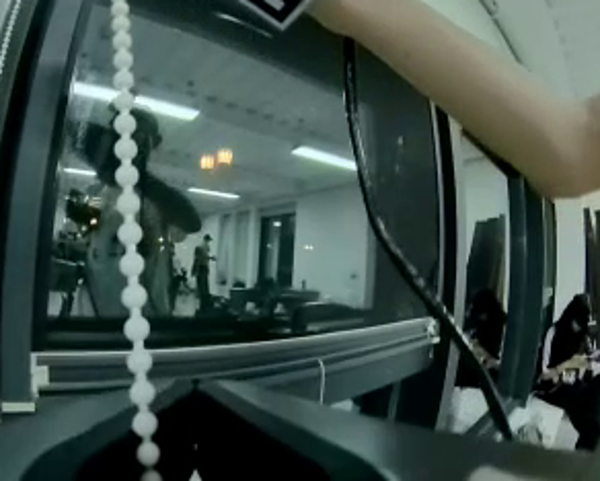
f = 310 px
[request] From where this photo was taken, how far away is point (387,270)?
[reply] 597 millimeters
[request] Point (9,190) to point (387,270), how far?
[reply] 586 millimeters
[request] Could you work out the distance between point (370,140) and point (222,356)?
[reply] 442 millimeters
